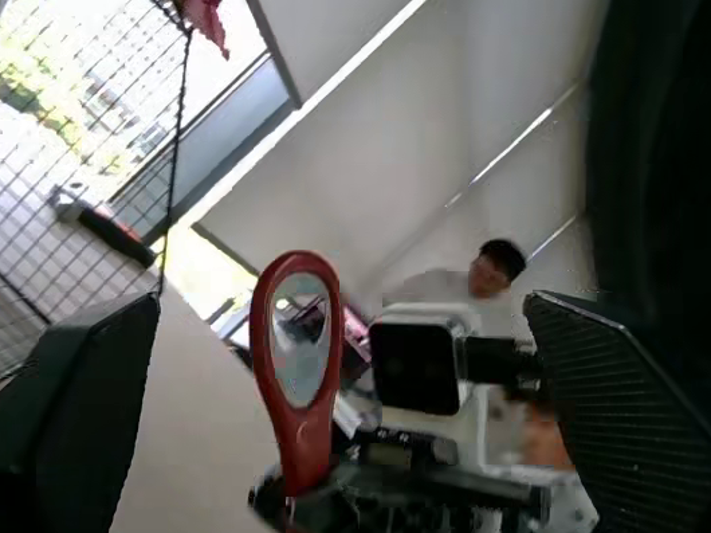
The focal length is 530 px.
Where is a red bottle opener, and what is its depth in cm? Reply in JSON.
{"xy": [298, 368], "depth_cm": 14.0}
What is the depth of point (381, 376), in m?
0.229
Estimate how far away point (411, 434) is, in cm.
20.3
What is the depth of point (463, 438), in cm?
20.6
